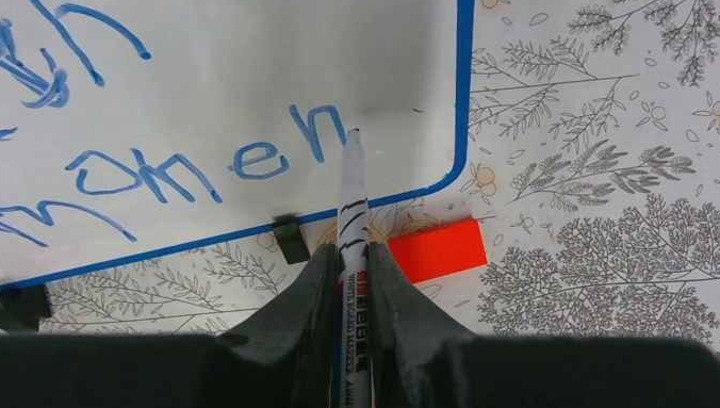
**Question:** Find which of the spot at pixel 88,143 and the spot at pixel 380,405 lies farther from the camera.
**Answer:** the spot at pixel 88,143

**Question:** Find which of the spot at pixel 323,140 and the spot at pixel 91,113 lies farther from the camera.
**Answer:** the spot at pixel 323,140

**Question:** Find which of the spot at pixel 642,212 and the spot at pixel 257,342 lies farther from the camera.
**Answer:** the spot at pixel 642,212

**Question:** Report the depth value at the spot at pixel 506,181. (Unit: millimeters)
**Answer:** approx. 262 millimeters

